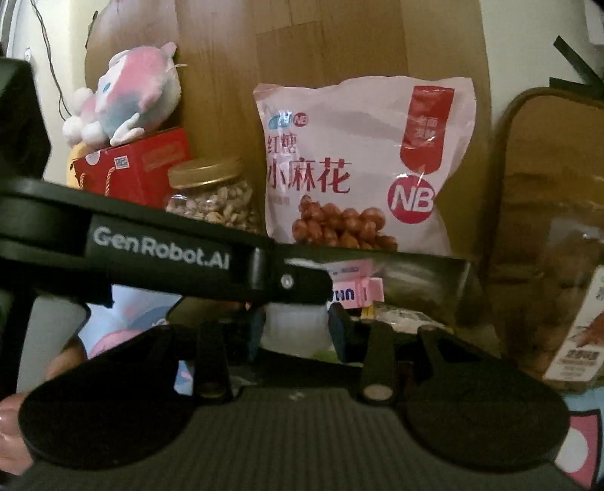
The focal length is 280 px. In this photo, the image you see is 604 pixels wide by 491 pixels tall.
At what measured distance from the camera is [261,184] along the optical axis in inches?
13.75

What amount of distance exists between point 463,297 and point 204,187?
265mm

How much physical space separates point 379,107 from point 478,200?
0.14m

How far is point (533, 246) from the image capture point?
0.22 metres

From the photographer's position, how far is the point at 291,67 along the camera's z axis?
277 millimetres

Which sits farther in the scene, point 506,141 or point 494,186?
point 494,186

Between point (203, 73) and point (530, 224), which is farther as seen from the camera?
point (203, 73)

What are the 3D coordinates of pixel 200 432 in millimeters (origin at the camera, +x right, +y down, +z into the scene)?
(-18, 35, 42)

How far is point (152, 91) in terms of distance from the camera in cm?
28.8

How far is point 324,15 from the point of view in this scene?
23.0 cm

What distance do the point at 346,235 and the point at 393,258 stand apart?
0.163 ft

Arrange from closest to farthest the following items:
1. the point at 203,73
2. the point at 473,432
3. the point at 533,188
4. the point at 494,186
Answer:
the point at 473,432 → the point at 533,188 → the point at 494,186 → the point at 203,73

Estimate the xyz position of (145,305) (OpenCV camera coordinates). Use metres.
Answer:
(-0.187, 0.077, 0.309)

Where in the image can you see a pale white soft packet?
(295, 329)

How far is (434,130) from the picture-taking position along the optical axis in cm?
22.1

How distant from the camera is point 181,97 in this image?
1.184 feet

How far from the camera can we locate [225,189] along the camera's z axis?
286 millimetres
